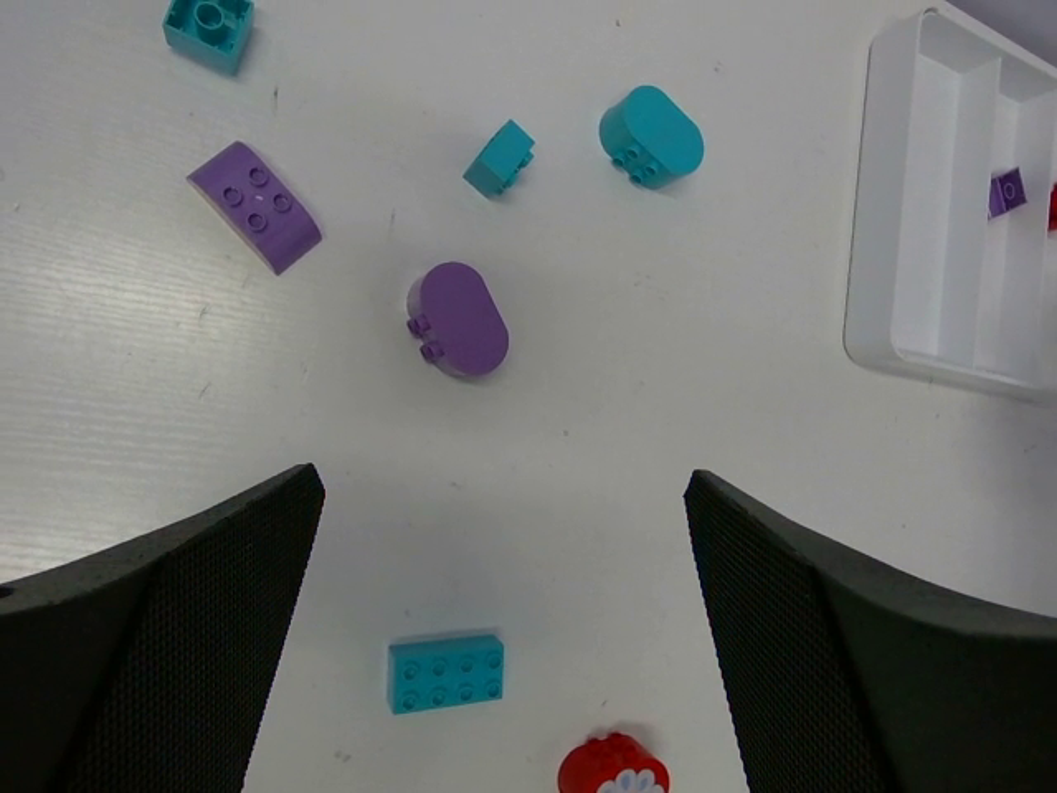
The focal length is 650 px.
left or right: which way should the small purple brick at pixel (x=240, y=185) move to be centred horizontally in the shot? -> right
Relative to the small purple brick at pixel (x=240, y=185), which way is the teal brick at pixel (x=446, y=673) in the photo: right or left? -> right
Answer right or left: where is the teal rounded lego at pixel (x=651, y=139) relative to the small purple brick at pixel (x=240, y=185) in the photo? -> right
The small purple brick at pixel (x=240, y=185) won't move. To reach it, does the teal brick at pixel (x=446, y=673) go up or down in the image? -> up
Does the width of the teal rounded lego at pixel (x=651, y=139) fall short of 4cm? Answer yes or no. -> no
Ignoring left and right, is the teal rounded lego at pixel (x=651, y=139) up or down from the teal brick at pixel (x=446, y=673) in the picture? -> up
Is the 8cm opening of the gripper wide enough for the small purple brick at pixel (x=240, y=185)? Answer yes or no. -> yes
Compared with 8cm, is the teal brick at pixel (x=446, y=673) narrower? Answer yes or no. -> yes
